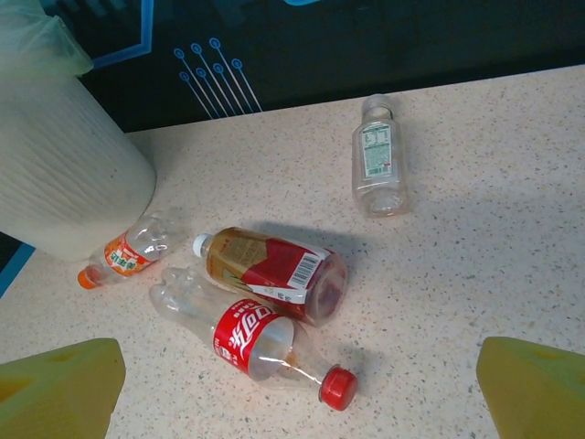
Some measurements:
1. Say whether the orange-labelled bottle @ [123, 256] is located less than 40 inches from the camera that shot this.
Yes.
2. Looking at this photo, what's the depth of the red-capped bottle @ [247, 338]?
12.0 inches.
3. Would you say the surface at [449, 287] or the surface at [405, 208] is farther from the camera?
The surface at [405, 208].
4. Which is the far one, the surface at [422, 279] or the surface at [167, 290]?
The surface at [167, 290].
